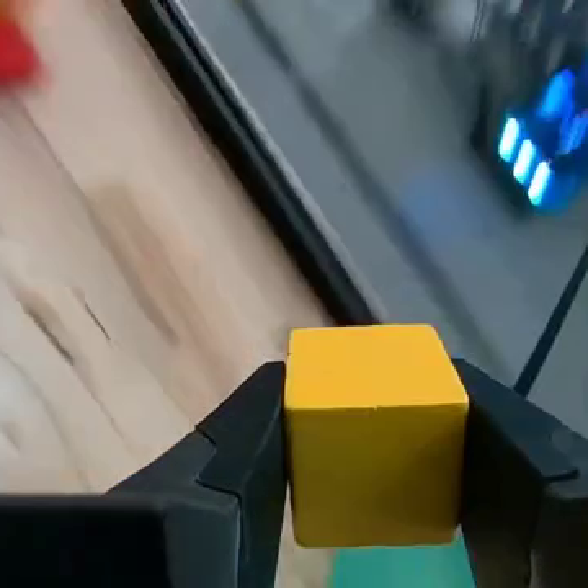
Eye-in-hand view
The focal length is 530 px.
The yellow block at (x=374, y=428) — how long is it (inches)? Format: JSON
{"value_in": 1.6}

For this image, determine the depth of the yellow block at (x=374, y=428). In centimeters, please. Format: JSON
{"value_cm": 8.1}

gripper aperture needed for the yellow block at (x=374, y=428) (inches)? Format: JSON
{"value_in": 1.1}

